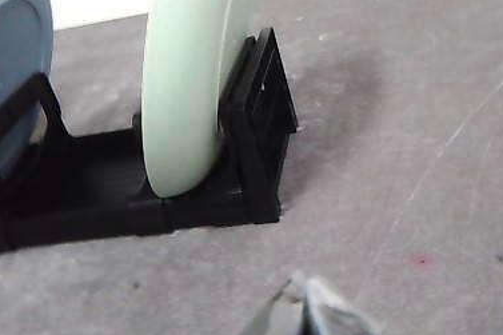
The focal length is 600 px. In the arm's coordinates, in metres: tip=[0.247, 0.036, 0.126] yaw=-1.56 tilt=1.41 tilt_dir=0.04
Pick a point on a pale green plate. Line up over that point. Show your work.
Pale green plate: at (192, 24)
Going straight down, the gripper lands: below the picture
Offset right in the picture ≈ -0.048 m
Offset up in the picture ≈ 0.173 m
Picture right, in the arm's axes = (cos(yaw), sin(yaw)) = (cos(-1.56), sin(-1.56)) = (0.011, -1.000)
Picture up, in the arm's axes = (-sin(yaw), cos(yaw)) = (1.000, 0.011)
Move = offset right × picture right + offset up × picture up = -0.048 × (0.011, -1.000) + 0.173 × (1.000, 0.011) = (0.172, 0.050) m
New position = tip + move = (0.247, 0.036) + (0.172, 0.050) = (0.419, 0.086) m
Length of the move = √(0.172² + 0.050²) = 0.179 m
Lined up before moving (within 0.02 m)? 0.179 ≥ 0.02, so no
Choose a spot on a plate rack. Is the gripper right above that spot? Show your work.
Plate rack: at (111, 186)
Going straight down, the gripper lands: below the picture
Offset right in the picture ≈ -0.159 m
Offset up in the picture ≈ 0.264 m
Picture right, in the arm's axes = (cos(yaw), sin(yaw)) = (cos(-1.56), sin(-1.56)) = (0.011, -1.000)
Picture up, in the arm's axes = (-sin(yaw), cos(yaw)) = (1.000, 0.011)
Move = offset right × picture right + offset up × picture up = -0.159 × (0.011, -1.000) + 0.264 × (1.000, 0.011) = (0.262, 0.162) m
New position = tip + move = (0.247, 0.036) + (0.262, 0.162) = (0.509, 0.198) m
Length of the move = √(0.262² + 0.162²) = 0.308 m
Lined up (within 0.02 m)? 0.308 ≥ 0.02, so no
